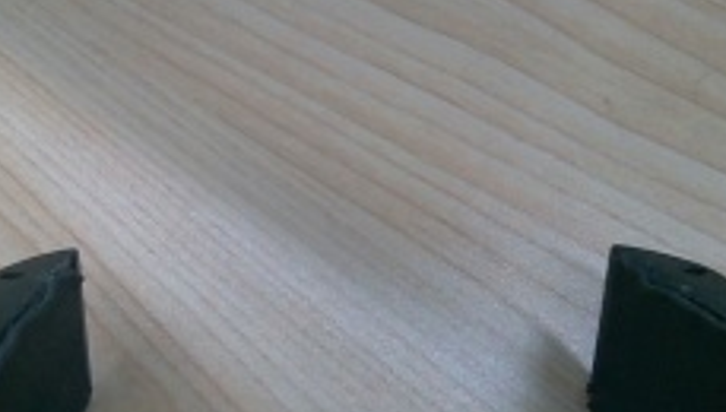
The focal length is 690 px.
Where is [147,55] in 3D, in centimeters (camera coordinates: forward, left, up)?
(13.2, 4.2, 3.0)

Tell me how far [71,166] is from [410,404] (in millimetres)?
71

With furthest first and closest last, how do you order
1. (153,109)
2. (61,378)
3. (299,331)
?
(153,109)
(299,331)
(61,378)

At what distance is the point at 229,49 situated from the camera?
0.443 feet

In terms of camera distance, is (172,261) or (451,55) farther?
(451,55)

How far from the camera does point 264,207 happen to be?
0.12 metres

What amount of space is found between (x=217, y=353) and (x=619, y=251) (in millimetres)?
57

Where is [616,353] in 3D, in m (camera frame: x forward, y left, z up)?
(0.088, -0.031, -0.018)

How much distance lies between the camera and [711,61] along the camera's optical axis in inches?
5.67

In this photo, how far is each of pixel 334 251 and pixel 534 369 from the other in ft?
0.12

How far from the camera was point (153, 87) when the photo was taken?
0.421 feet

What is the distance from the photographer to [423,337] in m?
0.11

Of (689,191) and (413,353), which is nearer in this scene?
(413,353)

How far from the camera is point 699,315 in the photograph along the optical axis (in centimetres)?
7.5

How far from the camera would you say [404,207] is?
11.9cm

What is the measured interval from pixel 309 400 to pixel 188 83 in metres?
0.07

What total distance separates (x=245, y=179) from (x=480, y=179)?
4.1 cm

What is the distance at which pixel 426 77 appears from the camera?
135 millimetres

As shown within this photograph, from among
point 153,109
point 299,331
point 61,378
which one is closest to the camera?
point 61,378

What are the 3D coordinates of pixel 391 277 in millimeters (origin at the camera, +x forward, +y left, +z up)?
(112, -4, -12)

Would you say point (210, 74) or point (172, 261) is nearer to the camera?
point (172, 261)

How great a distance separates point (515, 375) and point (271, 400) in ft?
0.12

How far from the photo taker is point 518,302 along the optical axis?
112 millimetres
